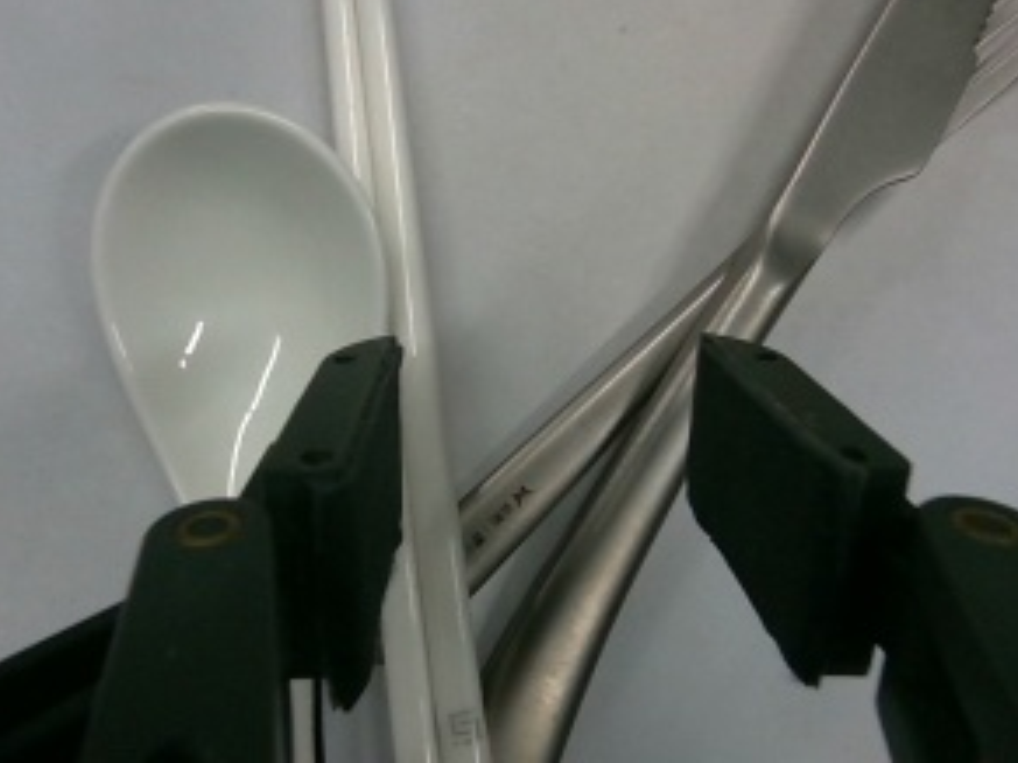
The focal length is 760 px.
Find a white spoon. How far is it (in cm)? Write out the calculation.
Location: (243, 285)
Edges: (113, 350), (370, 221)
Apparent span = √((370 − 113)² + (350 − 221)²) = 288 px
Real span ≈ 4.4 cm
Distance from the camera = focal length × real span ÷ apparent span = 760 × 4.4 ÷ 288 = 11.6 cm
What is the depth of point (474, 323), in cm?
13.4
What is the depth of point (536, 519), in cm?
13.1
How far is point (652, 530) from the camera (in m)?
0.13
